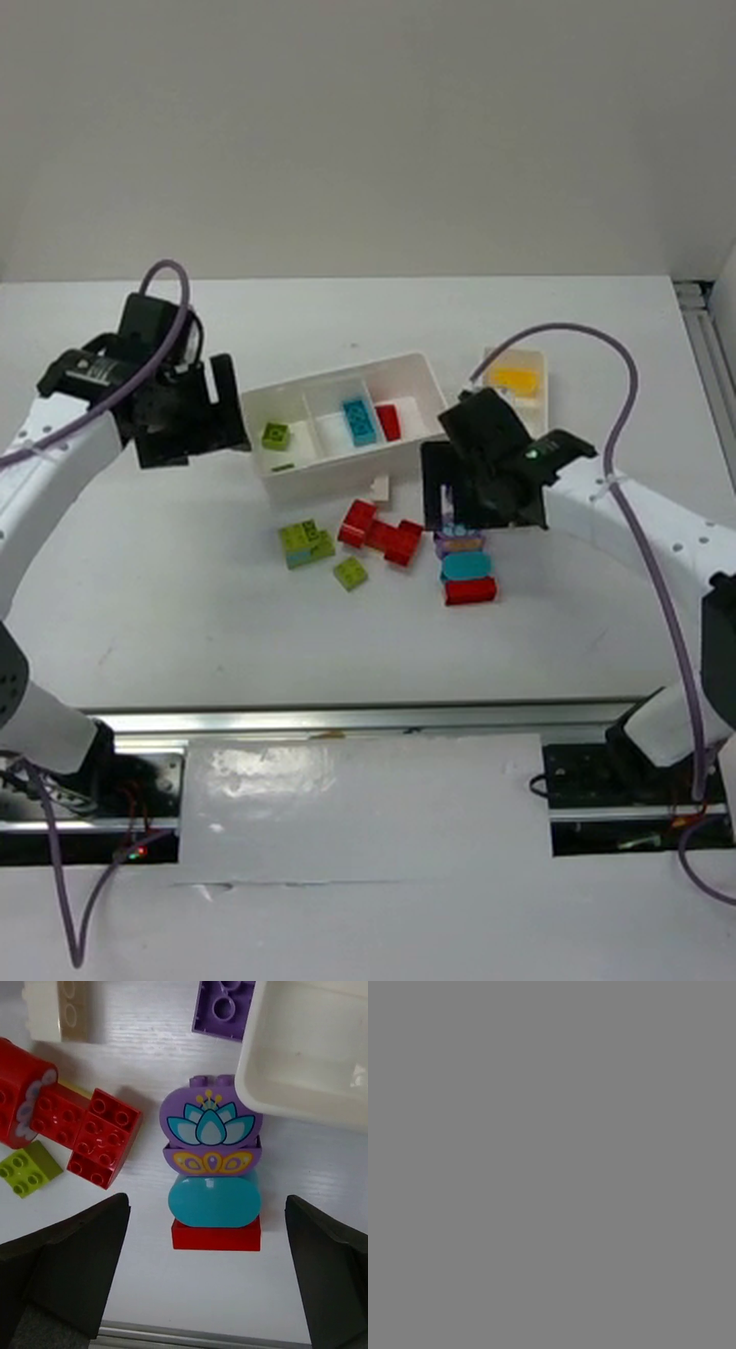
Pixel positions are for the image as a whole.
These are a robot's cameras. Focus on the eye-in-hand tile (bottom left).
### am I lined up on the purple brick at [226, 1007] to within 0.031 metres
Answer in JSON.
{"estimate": false}

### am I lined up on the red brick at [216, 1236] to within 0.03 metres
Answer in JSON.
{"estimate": false}

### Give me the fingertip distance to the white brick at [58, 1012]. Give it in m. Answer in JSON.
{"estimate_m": 0.136}

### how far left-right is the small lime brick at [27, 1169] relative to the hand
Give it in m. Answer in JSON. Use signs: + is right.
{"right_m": -0.135}

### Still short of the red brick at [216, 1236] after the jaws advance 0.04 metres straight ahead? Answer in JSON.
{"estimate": false}

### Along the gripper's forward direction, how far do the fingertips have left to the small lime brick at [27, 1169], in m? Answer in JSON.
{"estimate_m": 0.056}

